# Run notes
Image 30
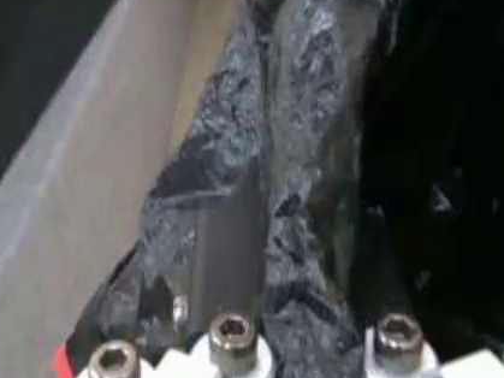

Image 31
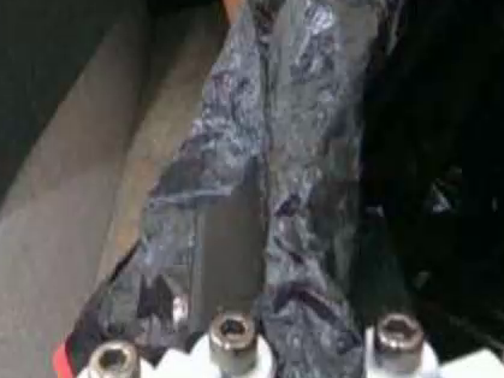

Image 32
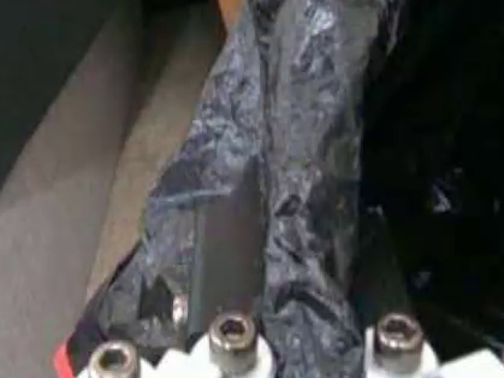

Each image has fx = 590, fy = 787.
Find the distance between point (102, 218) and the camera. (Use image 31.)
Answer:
around 64.5 cm
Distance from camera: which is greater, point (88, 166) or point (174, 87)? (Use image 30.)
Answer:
point (174, 87)
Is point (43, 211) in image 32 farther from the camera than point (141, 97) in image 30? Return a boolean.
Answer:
false
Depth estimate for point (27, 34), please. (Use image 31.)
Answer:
around 47.4 cm
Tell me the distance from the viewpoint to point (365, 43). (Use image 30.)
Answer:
around 11.5 cm
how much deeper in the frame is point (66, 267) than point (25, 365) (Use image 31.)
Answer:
around 8.2 cm
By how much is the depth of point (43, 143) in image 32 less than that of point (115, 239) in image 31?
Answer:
12.3 cm
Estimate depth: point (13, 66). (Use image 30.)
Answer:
around 45.3 cm
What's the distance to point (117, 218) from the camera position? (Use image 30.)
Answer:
around 54.4 cm
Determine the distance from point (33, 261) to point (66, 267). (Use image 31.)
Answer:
around 6.1 cm
